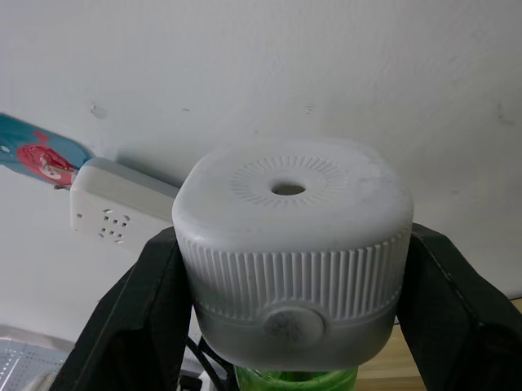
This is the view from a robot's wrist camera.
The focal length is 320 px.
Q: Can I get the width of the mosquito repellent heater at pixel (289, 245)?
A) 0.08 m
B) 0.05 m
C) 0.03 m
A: B
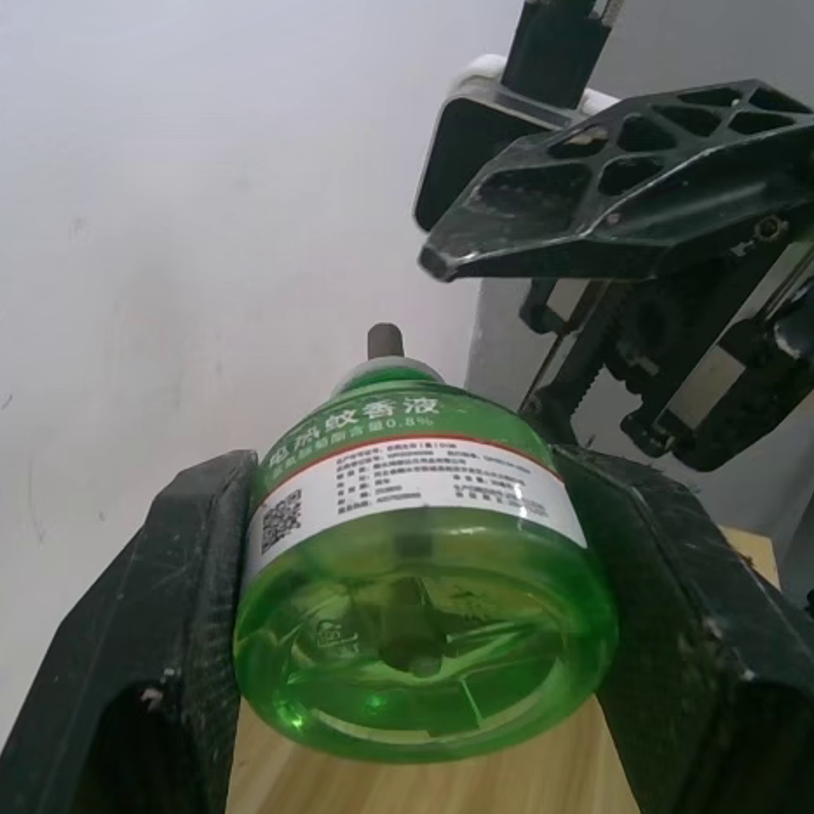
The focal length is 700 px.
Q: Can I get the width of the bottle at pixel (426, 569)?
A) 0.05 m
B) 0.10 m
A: A
